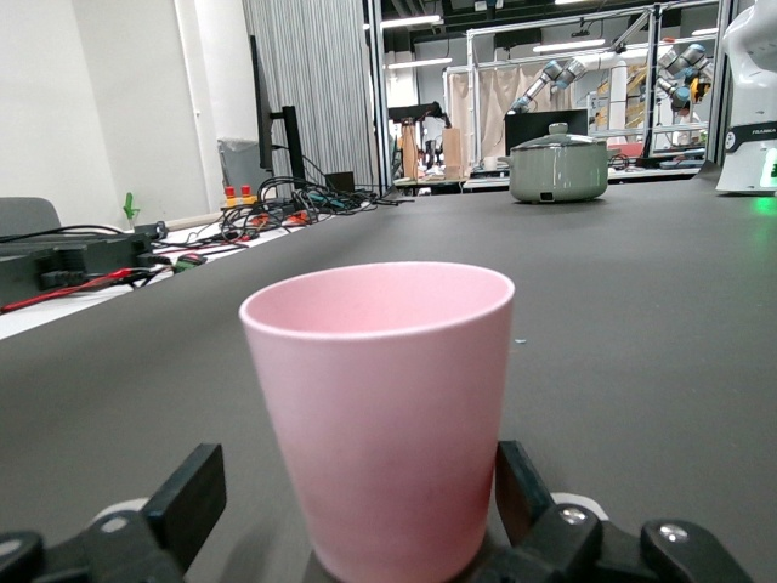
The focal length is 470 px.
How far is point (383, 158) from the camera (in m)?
1.847
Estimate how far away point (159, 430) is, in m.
0.228
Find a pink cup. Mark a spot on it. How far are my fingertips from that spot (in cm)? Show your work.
Where the fingertips would meet: pixel (362, 474), depth ≈ 16.4 cm
Pink cup: pixel (381, 357), depth ≈ 9.8 cm
Forward = object depth − fingertip depth = 9.8 − 16.4 = -6.6 cm
Right of the fingertips ≈ 0.8 cm
Down from the fingertips ≈ -5.0 cm
Distance = √(forward² + right² + down²) = √((-6.6)² + 0.8² + (-5.0)²) = 8.3 cm
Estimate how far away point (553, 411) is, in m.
0.217
